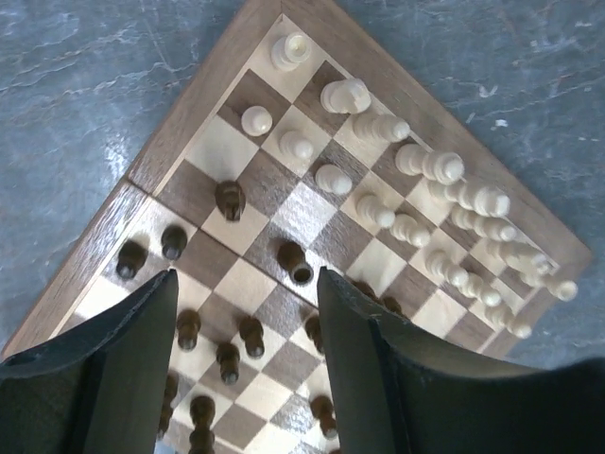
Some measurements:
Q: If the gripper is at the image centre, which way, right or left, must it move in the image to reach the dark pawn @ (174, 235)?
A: left
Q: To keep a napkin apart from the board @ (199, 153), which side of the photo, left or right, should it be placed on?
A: right
